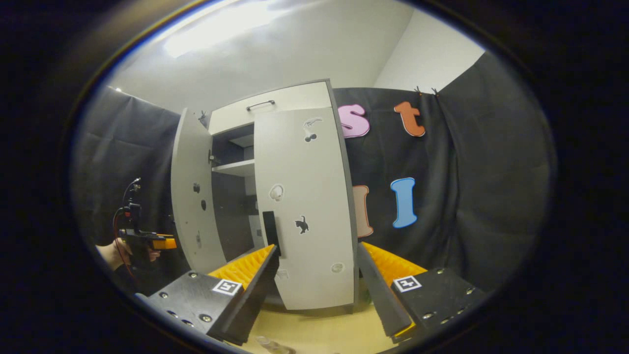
Point (358, 126) has a depth from the camera of 83.9cm.
Seen from the camera, point (423, 254) lies at a depth of 70.2cm.
The straight-line distance between point (331, 227) and point (358, 126) is 69.3cm.
The estimated distance from point (366, 233) to point (343, 202) is 47.8cm.
Checking point (255, 231) against point (331, 227), the farther from the camera turns out to be point (255, 231).
